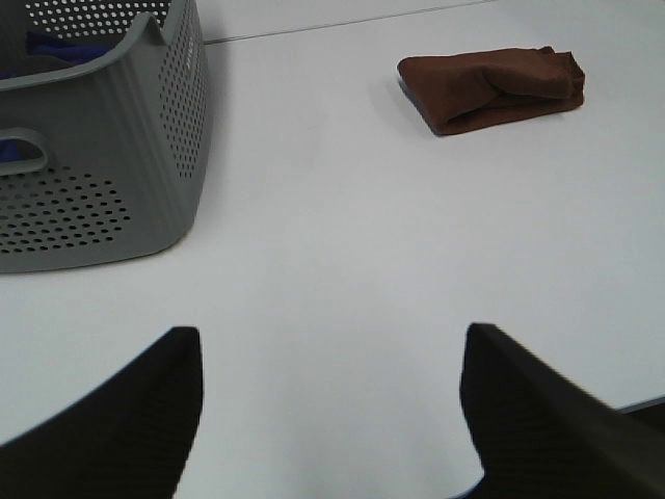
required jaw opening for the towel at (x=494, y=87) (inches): 3
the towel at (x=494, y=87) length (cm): 19
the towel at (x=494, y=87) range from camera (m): 0.54
